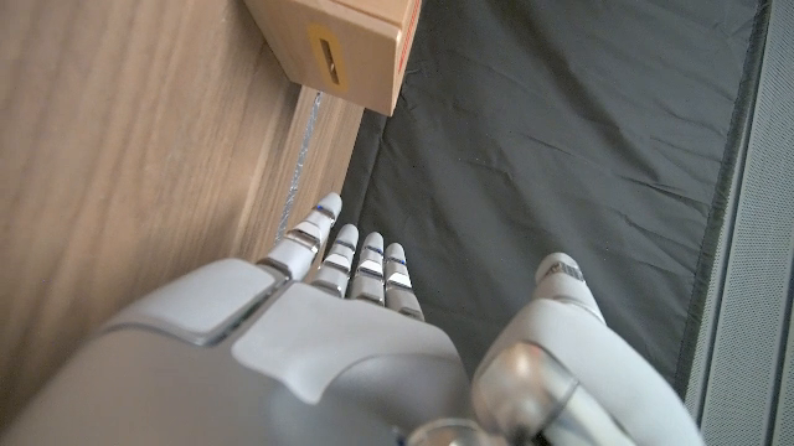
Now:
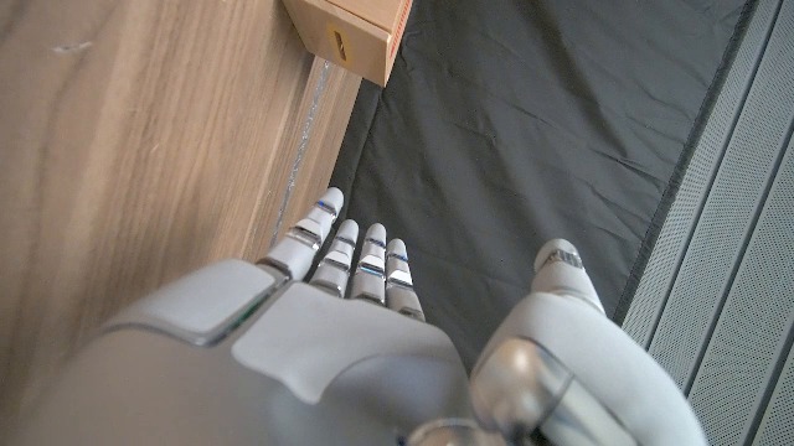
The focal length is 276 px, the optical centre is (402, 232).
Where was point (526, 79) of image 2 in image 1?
[537, 109]
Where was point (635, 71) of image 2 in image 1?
[653, 91]
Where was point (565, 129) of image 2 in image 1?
[586, 156]
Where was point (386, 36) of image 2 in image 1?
[395, 32]
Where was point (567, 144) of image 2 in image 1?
[591, 172]
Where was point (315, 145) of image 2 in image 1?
[309, 196]
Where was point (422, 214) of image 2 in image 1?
[437, 263]
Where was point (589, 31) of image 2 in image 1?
[597, 56]
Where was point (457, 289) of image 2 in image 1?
[485, 349]
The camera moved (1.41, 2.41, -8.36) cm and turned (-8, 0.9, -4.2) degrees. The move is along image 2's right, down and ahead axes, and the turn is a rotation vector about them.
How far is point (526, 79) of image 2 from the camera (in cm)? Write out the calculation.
In image 1: (537, 109)
Lens distortion: small, but non-square pixels can throw off triangulation
Estimated depth ≈ 66.6 cm
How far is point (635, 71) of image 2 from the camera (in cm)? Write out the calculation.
In image 1: (653, 91)
Lens distortion: small, but non-square pixels can throw off triangulation
Estimated depth ≈ 69.0 cm
